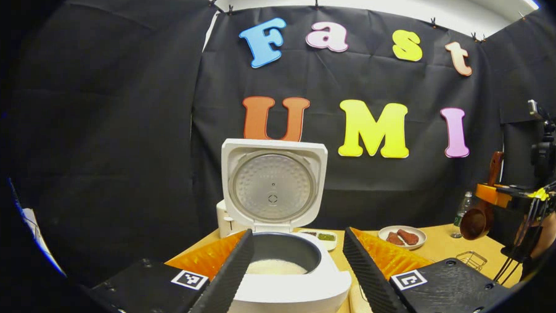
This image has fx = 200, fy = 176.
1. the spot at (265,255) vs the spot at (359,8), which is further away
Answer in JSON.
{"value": "spot at (359,8)"}
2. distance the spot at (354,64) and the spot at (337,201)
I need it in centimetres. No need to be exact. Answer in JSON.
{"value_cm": 76}
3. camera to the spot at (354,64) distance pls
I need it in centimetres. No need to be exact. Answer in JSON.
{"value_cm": 82}
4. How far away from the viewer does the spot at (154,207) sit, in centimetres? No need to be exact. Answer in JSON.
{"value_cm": 73}
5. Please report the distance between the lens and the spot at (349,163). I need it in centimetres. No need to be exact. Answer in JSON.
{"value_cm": 85}
